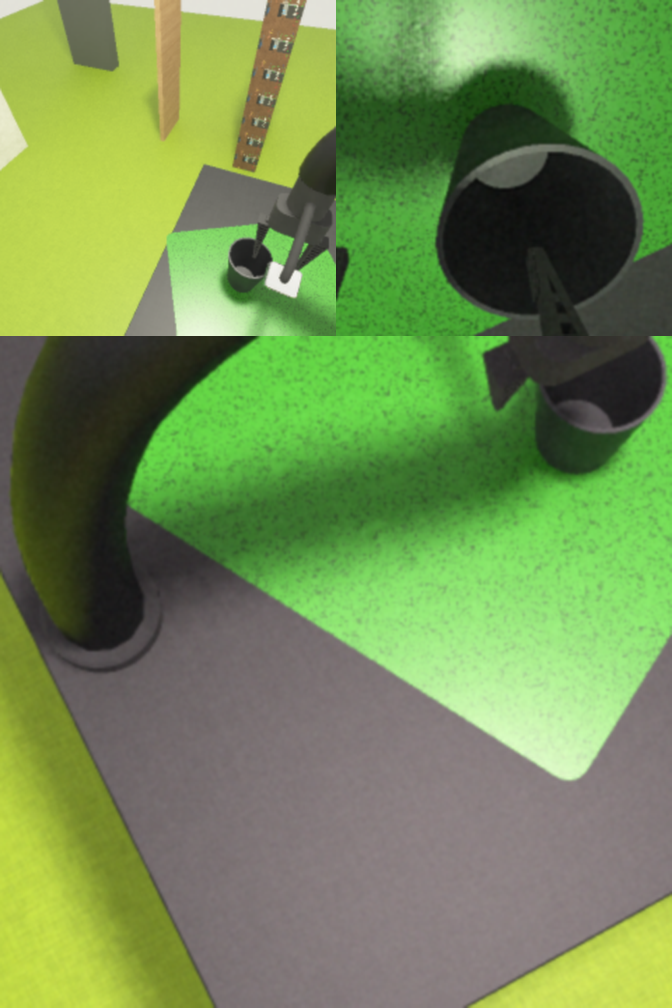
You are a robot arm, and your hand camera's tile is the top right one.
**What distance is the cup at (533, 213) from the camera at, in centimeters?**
~24.9 centimeters

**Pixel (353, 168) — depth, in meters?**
~0.261 meters

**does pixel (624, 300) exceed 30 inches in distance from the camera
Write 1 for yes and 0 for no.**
0

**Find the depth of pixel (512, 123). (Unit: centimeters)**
~19.4 centimeters

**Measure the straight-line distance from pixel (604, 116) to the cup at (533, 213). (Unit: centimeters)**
~8.4 centimeters

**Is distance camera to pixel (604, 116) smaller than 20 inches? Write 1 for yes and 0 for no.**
1

